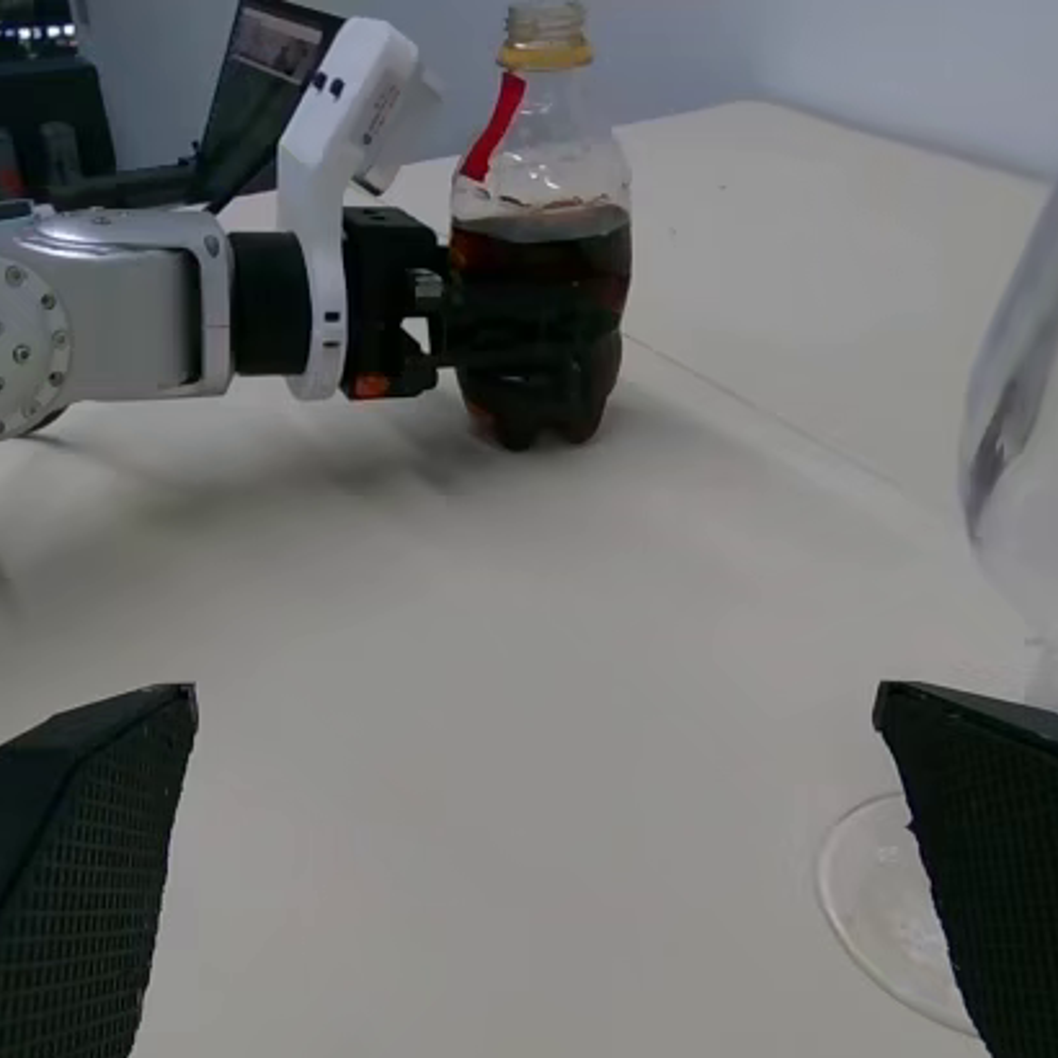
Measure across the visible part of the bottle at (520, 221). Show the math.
Physical span ≈ 6.6 cm
Opposite edges: (451, 213), (630, 236)
Span in the image = √((630 − 451)² + (236 − 213)²) = 180 px
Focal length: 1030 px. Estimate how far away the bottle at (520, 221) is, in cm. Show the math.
Depth = focal length × physical span / span in the image = 1030 × 6.6 / 180 = 37.8 cm
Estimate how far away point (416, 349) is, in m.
0.369
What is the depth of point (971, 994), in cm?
8.6
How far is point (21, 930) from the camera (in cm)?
6.3
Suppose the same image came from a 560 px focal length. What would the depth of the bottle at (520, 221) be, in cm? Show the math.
Depth = focal length × physical span / span in the image = 560 × 6.6 / 180 = 20.5 cm
